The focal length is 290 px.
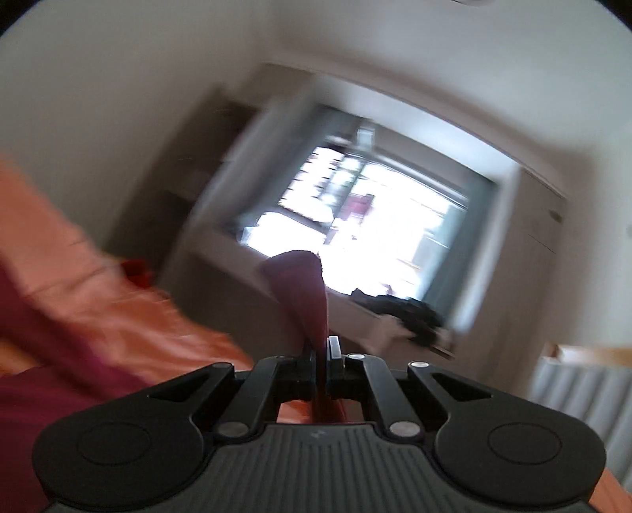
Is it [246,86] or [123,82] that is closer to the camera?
[123,82]

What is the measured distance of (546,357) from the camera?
3.578ft

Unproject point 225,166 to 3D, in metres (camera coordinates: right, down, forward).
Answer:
(-0.619, -0.721, 1.765)

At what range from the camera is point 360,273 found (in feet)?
8.29

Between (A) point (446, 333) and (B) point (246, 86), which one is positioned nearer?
(A) point (446, 333)

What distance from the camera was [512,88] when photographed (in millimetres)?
1419

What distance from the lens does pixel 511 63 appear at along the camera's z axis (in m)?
1.23

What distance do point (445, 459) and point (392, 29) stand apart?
239.2 centimetres

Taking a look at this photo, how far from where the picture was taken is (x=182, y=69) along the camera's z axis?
4.908ft

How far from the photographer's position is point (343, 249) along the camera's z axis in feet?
8.51

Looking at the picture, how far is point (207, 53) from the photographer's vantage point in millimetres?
1584

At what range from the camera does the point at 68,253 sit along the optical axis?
0.62m

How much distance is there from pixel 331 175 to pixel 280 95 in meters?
0.87

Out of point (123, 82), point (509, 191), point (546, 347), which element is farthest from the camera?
point (509, 191)

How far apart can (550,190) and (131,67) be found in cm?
313.4

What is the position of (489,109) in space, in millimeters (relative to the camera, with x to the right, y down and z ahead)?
(1327, -1308, 1738)

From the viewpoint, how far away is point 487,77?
4.825 feet

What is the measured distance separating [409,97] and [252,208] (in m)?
1.59

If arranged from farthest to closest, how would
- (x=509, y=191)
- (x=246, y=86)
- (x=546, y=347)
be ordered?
(x=246, y=86) > (x=509, y=191) > (x=546, y=347)

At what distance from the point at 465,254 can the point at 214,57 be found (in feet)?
8.33

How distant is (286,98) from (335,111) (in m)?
0.61

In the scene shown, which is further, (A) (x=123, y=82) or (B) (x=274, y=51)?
(B) (x=274, y=51)

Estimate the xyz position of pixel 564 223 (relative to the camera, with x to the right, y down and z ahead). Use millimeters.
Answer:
(1948, -422, 1703)
